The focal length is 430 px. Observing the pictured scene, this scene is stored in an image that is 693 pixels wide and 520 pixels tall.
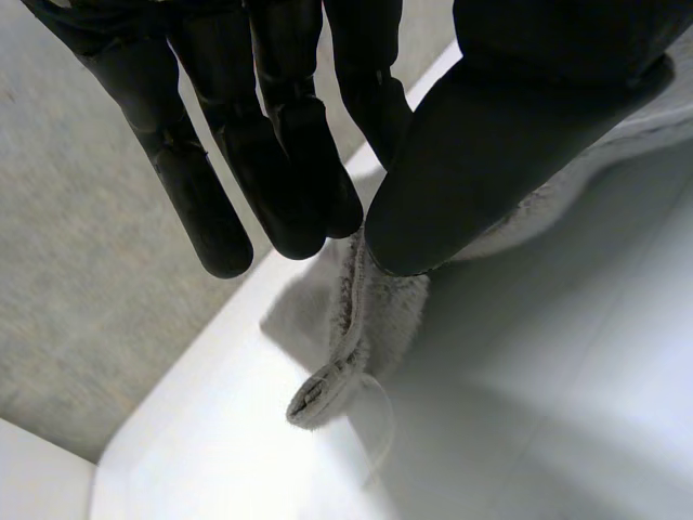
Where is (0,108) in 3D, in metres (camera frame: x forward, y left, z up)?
(0.516, 0.424, 0.189)

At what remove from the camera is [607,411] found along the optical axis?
0.174m

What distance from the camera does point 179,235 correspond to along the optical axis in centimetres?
62.2

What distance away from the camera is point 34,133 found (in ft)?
1.747

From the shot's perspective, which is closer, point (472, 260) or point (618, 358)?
point (618, 358)

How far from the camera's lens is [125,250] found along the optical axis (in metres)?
0.593

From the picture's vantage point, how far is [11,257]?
535 millimetres

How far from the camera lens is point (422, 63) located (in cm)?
77.5

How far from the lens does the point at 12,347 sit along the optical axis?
54.6 centimetres

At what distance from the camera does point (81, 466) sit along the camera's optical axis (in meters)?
0.563

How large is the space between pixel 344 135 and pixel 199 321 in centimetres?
38.4

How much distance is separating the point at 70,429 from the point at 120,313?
0.173m

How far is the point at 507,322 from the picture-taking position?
241mm

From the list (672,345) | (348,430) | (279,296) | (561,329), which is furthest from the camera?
(279,296)

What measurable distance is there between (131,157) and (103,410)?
1.181 feet

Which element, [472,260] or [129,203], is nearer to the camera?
[472,260]

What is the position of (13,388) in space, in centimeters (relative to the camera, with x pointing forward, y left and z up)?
(55.1, 43.7, -16.3)

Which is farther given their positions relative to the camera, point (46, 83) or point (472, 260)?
point (46, 83)

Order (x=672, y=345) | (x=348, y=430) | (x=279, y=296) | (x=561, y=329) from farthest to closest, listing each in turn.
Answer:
(x=279, y=296) > (x=348, y=430) > (x=561, y=329) > (x=672, y=345)

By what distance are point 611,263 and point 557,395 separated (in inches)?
3.12

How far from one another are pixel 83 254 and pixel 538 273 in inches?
22.37

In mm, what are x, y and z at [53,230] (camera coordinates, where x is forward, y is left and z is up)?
(552, 385, 44)

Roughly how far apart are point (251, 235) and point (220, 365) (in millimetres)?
234
